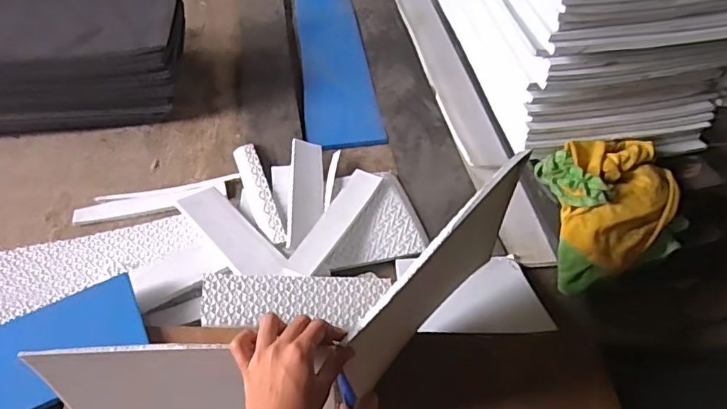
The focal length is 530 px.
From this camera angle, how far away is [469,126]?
1113 millimetres

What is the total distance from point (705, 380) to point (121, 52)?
1.075 m

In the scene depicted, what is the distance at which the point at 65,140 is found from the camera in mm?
1082

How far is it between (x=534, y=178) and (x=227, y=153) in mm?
580

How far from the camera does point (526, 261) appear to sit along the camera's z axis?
3.019 feet

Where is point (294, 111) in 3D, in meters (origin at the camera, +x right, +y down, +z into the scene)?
(-0.155, -0.198, 1.150)

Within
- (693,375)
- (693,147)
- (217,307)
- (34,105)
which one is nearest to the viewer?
(217,307)

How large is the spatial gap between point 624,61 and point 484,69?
27.3 centimetres

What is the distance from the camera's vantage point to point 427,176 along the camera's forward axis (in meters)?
1.052

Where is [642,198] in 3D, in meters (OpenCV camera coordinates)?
(0.397, -0.006, 0.833)

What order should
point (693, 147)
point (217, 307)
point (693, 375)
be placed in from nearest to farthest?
point (217, 307)
point (693, 375)
point (693, 147)

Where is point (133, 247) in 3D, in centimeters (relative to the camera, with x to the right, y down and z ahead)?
(-40.3, 7.5, 88.8)

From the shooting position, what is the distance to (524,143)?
2.908ft

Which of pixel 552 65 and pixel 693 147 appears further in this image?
pixel 693 147

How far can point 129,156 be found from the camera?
3.468ft

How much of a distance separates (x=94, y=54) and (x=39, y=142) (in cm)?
28.8

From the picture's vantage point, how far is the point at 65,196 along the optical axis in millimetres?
980

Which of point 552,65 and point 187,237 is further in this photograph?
point 187,237

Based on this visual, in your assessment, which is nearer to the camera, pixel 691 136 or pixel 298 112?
pixel 691 136

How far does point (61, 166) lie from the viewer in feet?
3.362

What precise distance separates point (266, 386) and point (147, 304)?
1.428ft

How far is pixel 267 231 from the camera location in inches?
35.00

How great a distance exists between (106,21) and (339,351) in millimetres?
891
